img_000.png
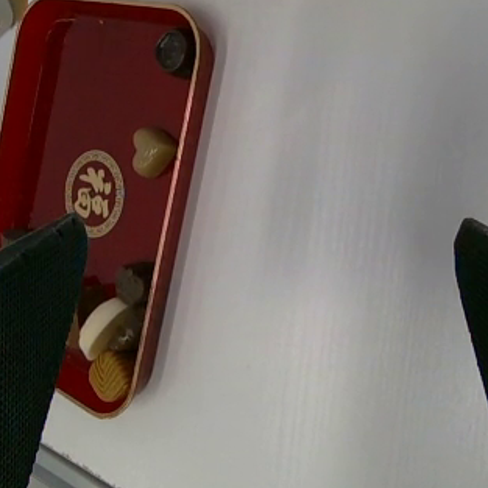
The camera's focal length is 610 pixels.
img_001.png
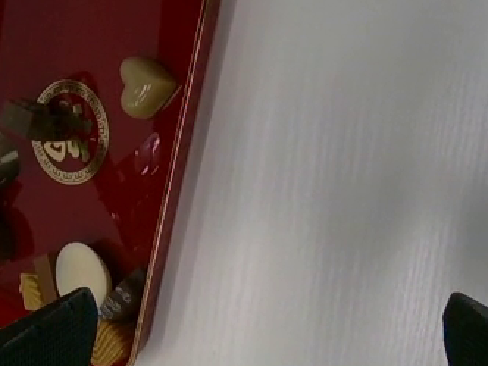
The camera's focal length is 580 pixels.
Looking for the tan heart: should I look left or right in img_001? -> left
